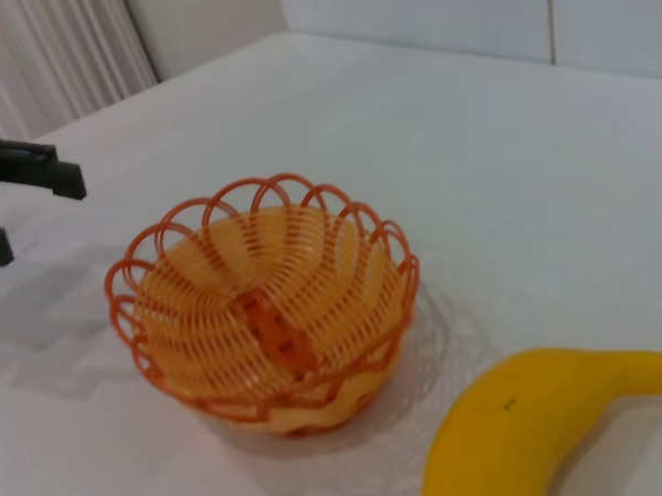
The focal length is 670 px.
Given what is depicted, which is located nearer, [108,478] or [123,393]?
[108,478]

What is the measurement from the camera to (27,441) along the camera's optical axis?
30.4cm

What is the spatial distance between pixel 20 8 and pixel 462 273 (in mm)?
1757

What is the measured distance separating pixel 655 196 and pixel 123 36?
181.8cm

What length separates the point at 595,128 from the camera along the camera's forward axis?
0.41m

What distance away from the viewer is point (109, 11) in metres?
1.84

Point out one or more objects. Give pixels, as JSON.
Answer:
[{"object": "basket", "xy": [161, 336]}, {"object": "banana", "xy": [527, 426]}]

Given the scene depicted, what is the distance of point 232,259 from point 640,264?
202 millimetres

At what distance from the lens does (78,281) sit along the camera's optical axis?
1.373 feet

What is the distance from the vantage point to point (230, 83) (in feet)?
2.28

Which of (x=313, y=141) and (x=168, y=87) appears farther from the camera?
(x=168, y=87)

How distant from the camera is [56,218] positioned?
513 millimetres

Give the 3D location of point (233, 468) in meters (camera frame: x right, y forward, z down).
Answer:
(-0.037, 0.260, 0.085)

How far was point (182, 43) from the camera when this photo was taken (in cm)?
159.6

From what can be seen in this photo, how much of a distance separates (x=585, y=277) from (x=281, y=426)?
150 millimetres

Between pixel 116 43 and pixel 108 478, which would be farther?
pixel 116 43

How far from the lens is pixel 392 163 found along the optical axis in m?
0.44

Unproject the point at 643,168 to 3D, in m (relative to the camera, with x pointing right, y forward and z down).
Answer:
(0.167, 0.362, -0.043)
